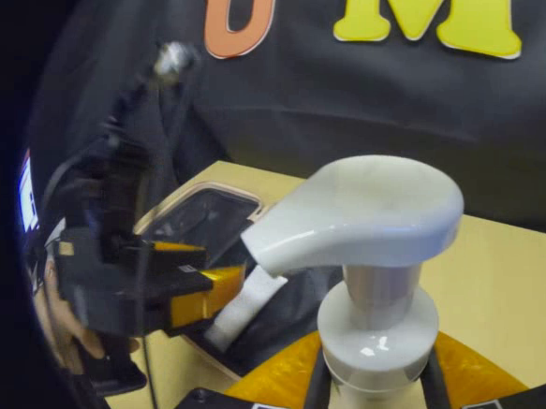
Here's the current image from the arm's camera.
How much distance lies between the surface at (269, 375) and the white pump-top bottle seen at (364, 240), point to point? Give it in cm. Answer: 8.6
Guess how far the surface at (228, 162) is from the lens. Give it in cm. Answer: 94.8
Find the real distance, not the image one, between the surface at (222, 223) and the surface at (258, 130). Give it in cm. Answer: 34.7
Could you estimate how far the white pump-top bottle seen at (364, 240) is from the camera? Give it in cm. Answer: 5.8
